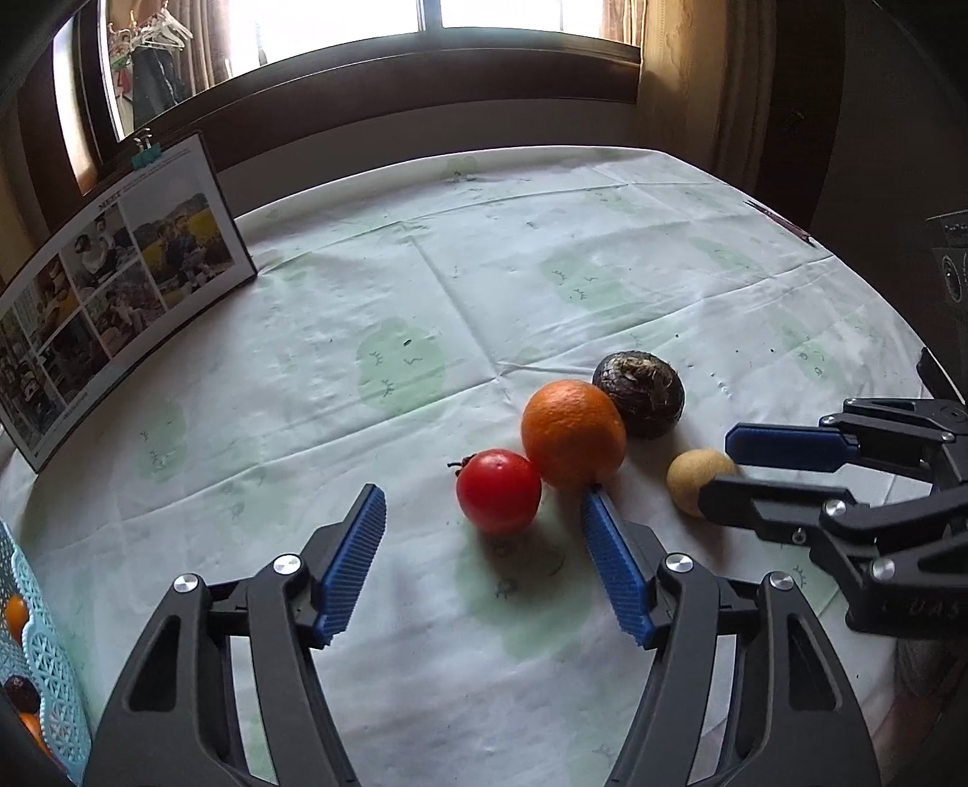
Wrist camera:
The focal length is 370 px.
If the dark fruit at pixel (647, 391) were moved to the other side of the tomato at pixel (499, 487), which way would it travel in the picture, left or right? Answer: Left.
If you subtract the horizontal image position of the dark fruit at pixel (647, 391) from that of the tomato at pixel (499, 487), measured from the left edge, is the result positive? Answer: No.
